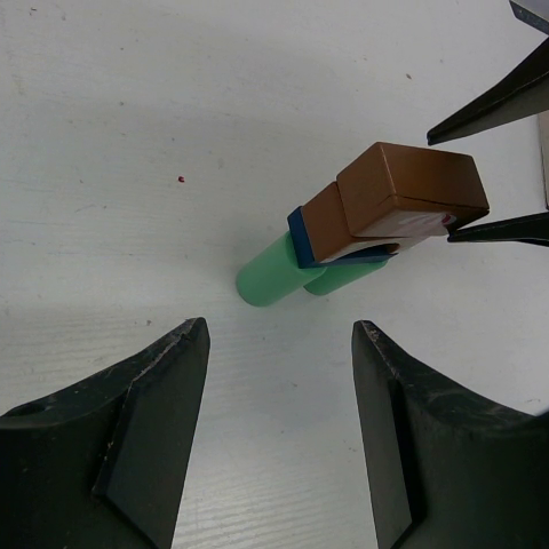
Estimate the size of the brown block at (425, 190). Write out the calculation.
True size: about 6.5 cm
Edge pixels: (340, 190), (483, 190)
Size in the image = 483 - 340 = 143 px
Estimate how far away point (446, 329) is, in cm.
36.2
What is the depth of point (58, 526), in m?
0.063
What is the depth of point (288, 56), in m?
0.366
